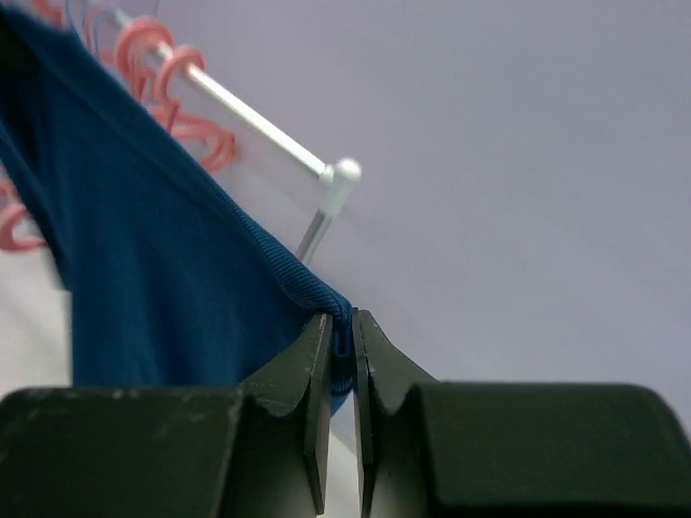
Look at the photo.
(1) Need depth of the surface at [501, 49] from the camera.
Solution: 0.522 m from the camera.
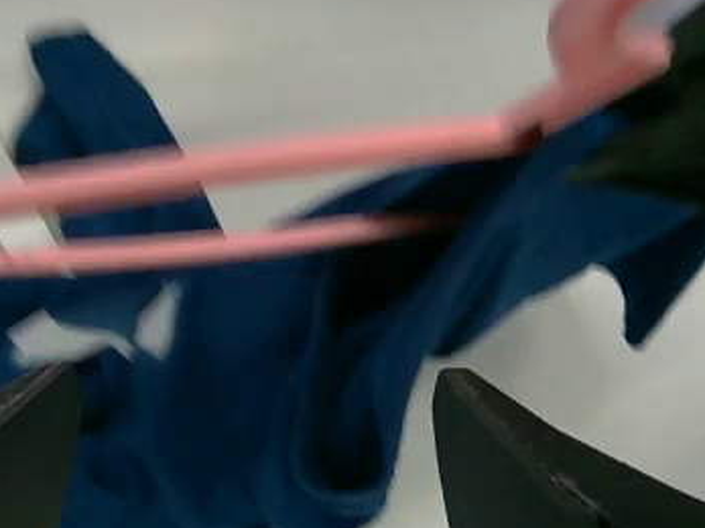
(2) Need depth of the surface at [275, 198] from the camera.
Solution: 0.546 m from the camera.
